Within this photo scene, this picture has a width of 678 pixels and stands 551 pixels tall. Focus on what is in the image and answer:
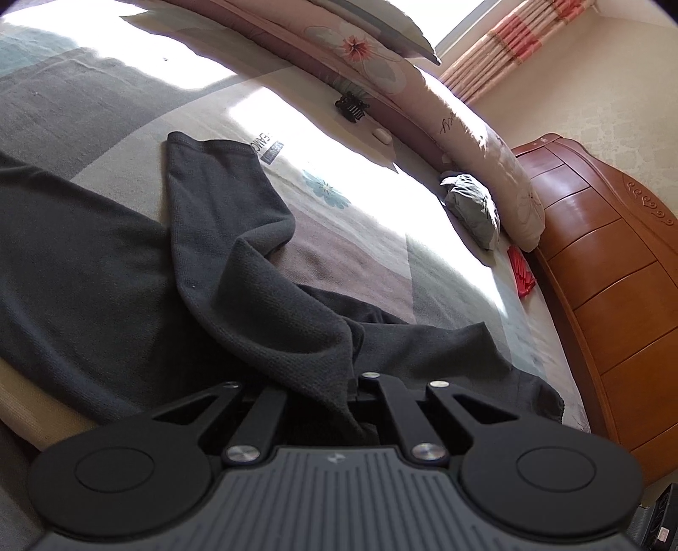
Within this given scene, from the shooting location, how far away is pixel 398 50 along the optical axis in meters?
0.732

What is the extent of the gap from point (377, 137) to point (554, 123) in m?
1.682

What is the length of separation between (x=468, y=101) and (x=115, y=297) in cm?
265.0

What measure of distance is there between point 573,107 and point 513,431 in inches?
91.07

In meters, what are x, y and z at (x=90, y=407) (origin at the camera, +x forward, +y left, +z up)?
(0.113, 0.122, -0.060)

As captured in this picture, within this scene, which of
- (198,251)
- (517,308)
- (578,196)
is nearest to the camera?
(198,251)

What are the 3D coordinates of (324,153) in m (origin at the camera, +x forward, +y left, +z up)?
(0.454, 0.017, 0.204)

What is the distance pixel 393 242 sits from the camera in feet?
1.365

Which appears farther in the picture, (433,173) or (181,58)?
(433,173)

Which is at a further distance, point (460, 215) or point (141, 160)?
point (460, 215)

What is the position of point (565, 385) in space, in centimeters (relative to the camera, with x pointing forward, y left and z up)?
(58.6, -55.4, -23.8)

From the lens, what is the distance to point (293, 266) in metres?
0.267

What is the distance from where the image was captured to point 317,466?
0.185 feet

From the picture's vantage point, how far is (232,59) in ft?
1.600

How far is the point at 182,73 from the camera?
344 mm

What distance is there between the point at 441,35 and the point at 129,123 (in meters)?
2.665

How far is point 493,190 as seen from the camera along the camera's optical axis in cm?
87.8

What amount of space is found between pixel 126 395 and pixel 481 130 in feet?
3.504

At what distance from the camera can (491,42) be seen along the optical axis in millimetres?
1621

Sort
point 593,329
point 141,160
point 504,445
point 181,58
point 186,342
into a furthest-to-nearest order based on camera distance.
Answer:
point 593,329, point 181,58, point 141,160, point 186,342, point 504,445

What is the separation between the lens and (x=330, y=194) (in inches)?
15.33

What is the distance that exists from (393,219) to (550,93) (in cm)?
225.4

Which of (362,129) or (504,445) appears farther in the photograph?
(362,129)
